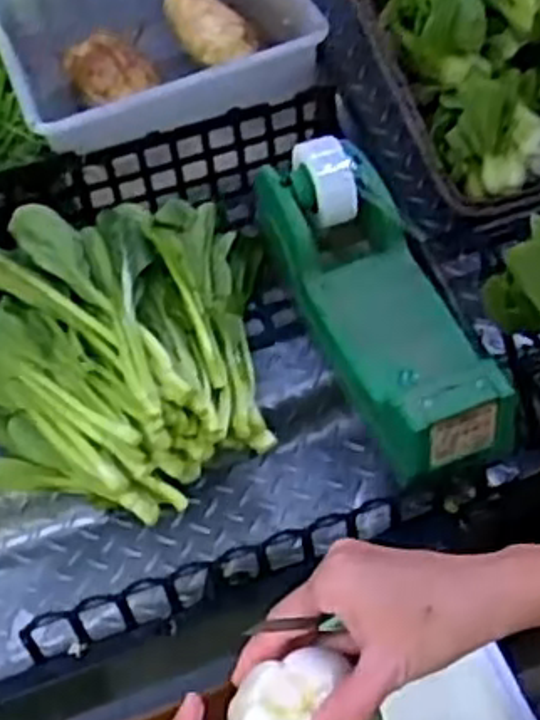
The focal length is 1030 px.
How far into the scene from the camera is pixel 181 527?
906 millimetres

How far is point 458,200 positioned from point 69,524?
46.2 centimetres

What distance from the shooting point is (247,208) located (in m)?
1.106

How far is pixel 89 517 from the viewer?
91.3 centimetres

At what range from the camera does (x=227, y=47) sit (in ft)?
3.757

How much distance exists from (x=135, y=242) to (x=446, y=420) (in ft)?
1.026

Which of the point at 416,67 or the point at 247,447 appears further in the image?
the point at 416,67

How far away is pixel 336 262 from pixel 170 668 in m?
0.409

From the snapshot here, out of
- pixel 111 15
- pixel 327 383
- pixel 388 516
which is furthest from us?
pixel 111 15

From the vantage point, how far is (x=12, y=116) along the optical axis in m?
1.048

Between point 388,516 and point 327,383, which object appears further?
point 327,383

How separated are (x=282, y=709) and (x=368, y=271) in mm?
519

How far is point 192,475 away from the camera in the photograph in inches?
34.89

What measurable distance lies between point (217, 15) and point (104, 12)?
187 mm

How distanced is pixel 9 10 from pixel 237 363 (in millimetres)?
577

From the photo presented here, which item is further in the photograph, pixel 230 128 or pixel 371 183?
pixel 230 128

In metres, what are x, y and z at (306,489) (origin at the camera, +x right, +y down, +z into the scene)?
(0.033, 0.117, 0.926)

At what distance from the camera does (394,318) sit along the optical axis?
89.8 cm

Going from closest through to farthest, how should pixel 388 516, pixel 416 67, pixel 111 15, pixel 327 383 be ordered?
1. pixel 388 516
2. pixel 327 383
3. pixel 416 67
4. pixel 111 15

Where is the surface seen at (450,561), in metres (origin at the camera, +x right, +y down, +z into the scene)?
(0.090, 0.101, 0.510)

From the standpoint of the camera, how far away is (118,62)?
1.157 meters

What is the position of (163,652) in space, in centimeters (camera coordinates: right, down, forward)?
(-9.0, 24.6, 86.4)

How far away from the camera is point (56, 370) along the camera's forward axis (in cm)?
87.4
